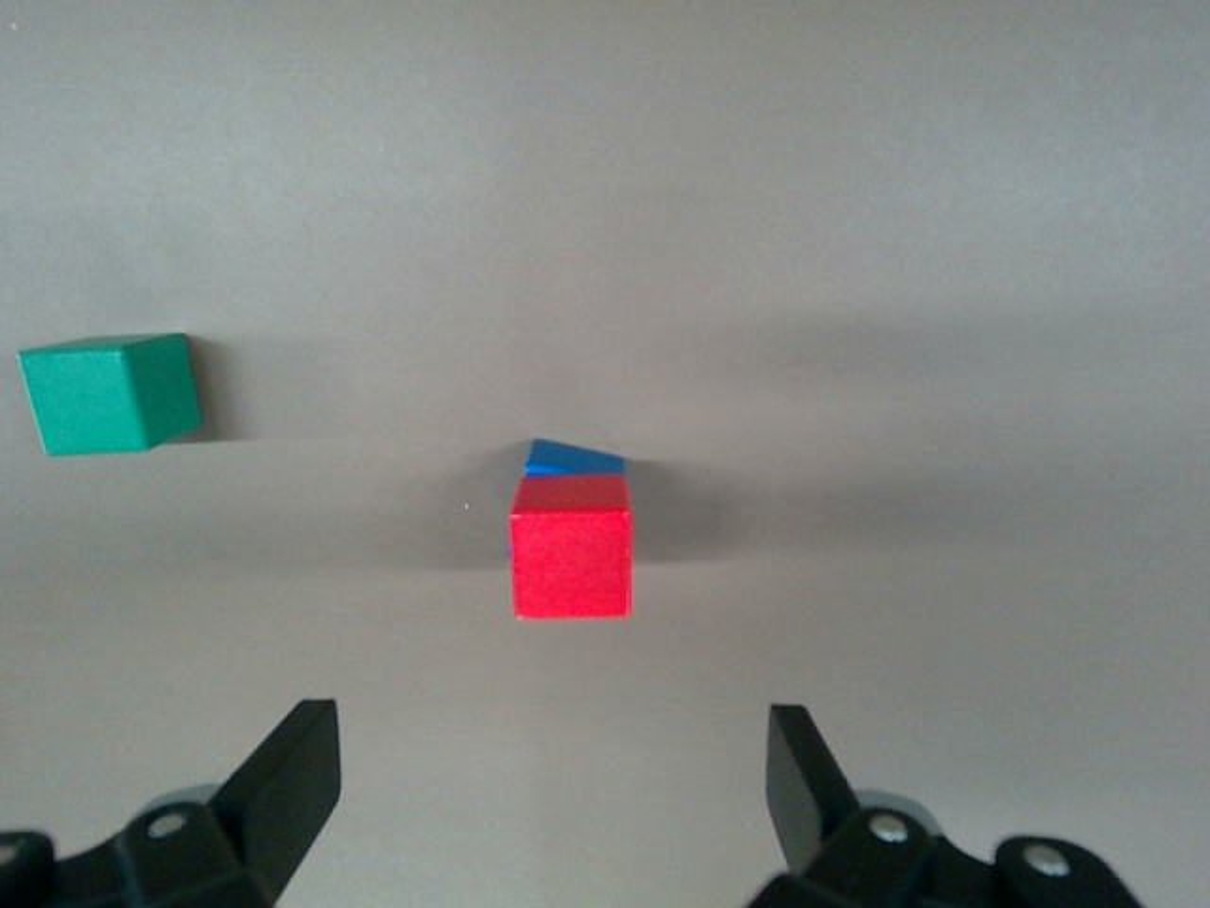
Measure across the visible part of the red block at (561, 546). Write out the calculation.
Physical span ~ 4.9 cm
Endpoints: (511, 546), (630, 546)
Apparent span = 630 - 511 = 119 px
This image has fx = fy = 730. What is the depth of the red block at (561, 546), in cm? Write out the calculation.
Distance from the camera = focal length * physical span / apparent span = 730 * 4.9 / 119 = 30.1 cm
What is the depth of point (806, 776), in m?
0.120
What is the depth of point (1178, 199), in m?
0.353
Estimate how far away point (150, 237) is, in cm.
35.3
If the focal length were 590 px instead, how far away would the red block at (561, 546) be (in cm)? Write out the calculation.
Distance from the camera = focal length * physical span / apparent span = 590 * 4.9 / 119 = 24.3 cm
